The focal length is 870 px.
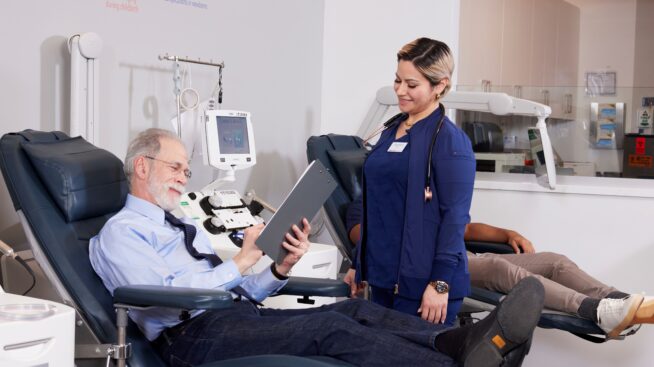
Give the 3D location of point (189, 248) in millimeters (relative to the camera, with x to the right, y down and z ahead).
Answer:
(-377, 178, 2391)

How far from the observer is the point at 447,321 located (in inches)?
95.7

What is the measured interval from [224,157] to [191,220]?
76 cm

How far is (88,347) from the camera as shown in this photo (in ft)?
6.92

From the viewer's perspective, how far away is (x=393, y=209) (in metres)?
2.43

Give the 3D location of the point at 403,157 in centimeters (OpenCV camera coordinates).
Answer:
(21, -7, 242)

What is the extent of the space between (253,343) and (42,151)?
2.48 feet

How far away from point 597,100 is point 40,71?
2784 mm

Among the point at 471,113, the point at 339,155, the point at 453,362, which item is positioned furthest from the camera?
the point at 471,113

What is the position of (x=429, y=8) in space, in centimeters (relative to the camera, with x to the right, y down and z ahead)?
(51, -88, 436)

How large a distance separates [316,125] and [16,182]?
2.43 meters

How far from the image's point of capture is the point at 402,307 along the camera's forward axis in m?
2.42

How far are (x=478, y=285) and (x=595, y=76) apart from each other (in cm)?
531

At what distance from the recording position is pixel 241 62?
153 inches

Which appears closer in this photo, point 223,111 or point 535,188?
point 223,111

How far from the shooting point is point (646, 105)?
185 inches

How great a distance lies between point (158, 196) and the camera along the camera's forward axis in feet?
7.68

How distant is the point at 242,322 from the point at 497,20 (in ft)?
12.1

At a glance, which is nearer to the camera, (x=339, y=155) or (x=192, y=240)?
(x=192, y=240)

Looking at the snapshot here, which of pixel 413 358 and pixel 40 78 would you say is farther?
pixel 40 78

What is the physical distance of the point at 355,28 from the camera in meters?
4.48

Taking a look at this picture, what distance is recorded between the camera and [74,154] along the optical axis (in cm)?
238

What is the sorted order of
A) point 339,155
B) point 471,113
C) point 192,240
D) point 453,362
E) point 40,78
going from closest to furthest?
point 453,362, point 192,240, point 40,78, point 339,155, point 471,113
